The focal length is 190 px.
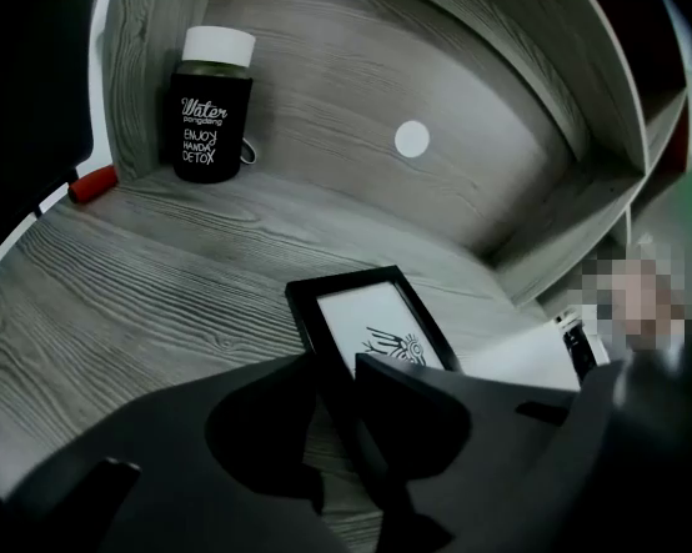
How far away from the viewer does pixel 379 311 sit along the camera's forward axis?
146 mm

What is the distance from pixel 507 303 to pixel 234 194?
1.473 ft

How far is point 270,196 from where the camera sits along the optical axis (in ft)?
0.638

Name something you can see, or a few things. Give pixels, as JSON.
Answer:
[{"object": "white lid", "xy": [220, 45]}]

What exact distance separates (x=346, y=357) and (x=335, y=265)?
8.4 centimetres

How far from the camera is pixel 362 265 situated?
185 mm

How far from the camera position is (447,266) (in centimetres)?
26.3

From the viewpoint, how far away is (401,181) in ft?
0.842

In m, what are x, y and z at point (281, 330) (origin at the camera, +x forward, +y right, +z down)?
(0.114, -0.040, 0.035)

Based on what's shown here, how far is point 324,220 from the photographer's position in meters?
0.206

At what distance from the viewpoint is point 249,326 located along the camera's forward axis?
0.107m

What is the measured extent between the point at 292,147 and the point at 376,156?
11.5 cm

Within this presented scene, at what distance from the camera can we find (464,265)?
0.294 meters

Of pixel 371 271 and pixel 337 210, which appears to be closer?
pixel 371 271

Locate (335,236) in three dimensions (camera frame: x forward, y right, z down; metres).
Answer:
(0.196, -0.011, -0.042)

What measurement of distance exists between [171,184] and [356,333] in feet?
0.777

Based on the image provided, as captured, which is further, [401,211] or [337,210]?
[401,211]

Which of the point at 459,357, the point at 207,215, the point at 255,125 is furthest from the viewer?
the point at 255,125
